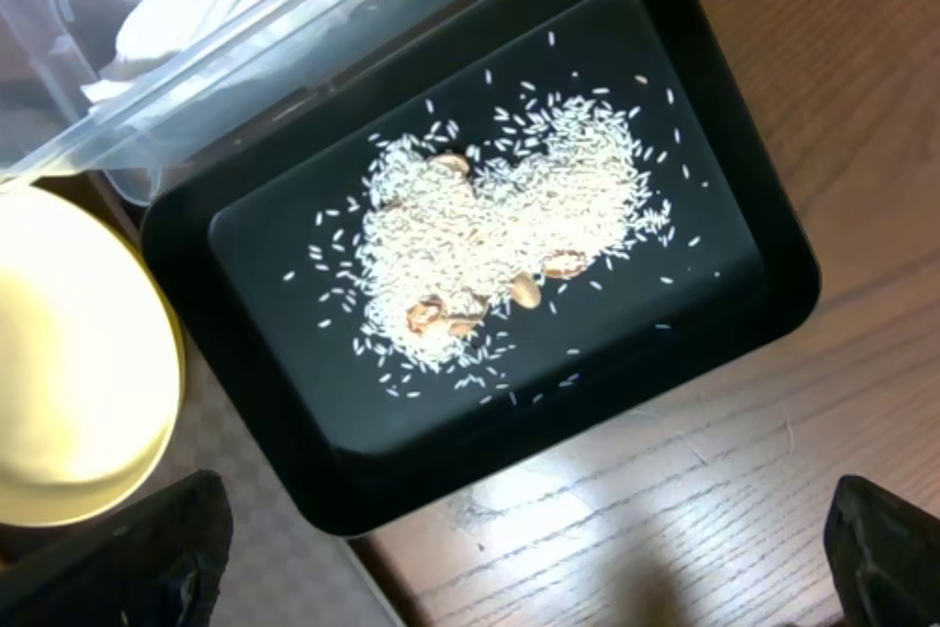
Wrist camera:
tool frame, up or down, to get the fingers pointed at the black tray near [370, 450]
down
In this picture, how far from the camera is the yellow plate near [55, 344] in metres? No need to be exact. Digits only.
0.33
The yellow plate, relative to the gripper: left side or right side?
left
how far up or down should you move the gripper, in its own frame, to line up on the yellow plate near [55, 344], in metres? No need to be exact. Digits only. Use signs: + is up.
-0.08
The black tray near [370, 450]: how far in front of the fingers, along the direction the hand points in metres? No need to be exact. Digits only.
0.20
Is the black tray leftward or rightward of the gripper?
left
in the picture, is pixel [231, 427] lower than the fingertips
no
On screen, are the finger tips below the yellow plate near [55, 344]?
yes
